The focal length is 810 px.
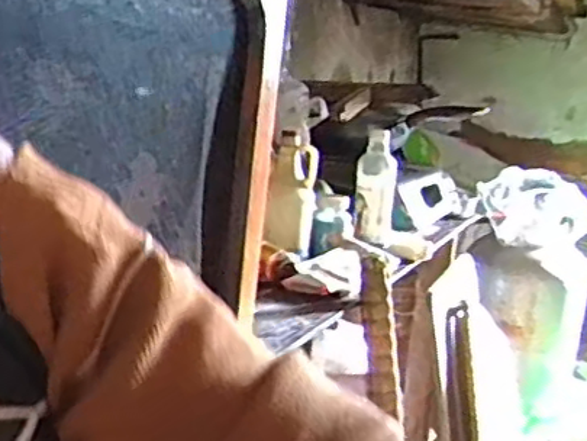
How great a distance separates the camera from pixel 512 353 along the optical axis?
2507 millimetres

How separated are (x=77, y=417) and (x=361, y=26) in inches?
98.19

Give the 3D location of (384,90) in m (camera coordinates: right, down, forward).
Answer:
(0.185, -0.263, 1.647)

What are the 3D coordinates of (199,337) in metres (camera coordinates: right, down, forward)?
(-0.030, 0.038, 0.261)

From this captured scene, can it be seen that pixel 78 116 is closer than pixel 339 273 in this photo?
Yes

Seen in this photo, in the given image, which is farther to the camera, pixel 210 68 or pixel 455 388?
pixel 455 388

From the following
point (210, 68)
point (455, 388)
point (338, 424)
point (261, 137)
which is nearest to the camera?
point (338, 424)

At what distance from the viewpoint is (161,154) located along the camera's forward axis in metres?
0.58

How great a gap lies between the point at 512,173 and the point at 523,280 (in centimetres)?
32.0

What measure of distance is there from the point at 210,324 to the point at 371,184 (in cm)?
113.9

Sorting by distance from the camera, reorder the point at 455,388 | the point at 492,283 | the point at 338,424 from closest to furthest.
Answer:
1. the point at 338,424
2. the point at 455,388
3. the point at 492,283

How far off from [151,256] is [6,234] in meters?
0.04

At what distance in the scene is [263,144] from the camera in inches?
27.99

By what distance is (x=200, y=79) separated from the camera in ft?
2.02

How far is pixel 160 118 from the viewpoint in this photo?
57.3cm

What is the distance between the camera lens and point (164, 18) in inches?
21.87

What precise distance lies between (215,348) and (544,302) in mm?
2340

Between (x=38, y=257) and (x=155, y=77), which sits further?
(x=155, y=77)

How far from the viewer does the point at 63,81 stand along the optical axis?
47.4 cm

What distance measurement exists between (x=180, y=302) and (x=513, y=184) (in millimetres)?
2318

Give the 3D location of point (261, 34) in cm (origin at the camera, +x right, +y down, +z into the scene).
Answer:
(-2.7, -15.7, 68.3)

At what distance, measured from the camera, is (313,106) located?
4.992 ft

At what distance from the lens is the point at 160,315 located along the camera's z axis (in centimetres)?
25.4
